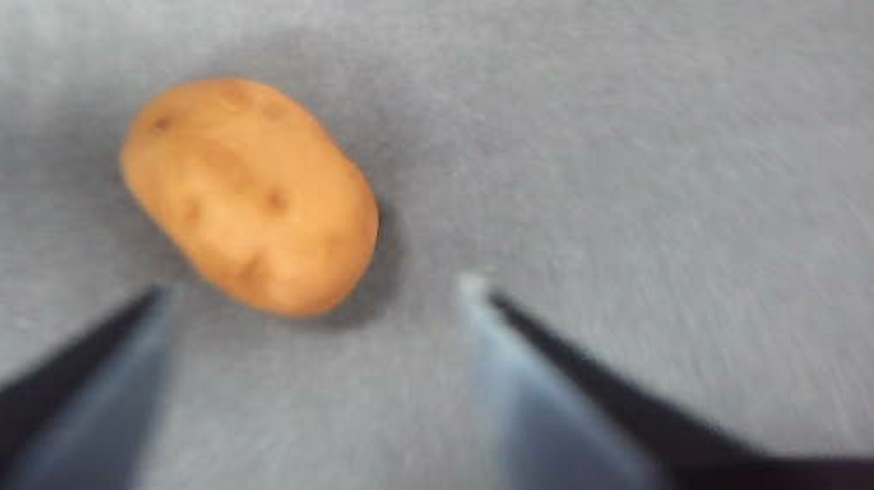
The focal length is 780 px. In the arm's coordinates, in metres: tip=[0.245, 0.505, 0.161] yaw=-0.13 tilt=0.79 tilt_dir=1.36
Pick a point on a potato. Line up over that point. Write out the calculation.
Potato: at (252, 195)
Going straight down, the gripper lands at: (290, 395)
Error right in the picture ≈ -0.016 m
Error up in the picture ≈ 0.049 m
Picture right, in the arm's axes = (cos(yaw), sin(yaw)) = (cos(-0.13), sin(-0.13)) = (0.992, -0.130)
Picture up, in the arm's axes = (-sin(yaw), cos(yaw)) = (0.130, 0.992)
Move = error right · picture right + error up · picture up = -0.016 · (0.992, -0.130) + 0.049 · (0.130, 0.992) = (-0.010, 0.051) m
New position = tip + move = (0.245, 0.505) + (-0.010, 0.051) = (0.235, 0.556) m
Length of the move = √((-0.010)² + 0.051²) = 0.052 m
Lined up before the move (within 0.02 m)? 0.052 ≥ 0.02, so no
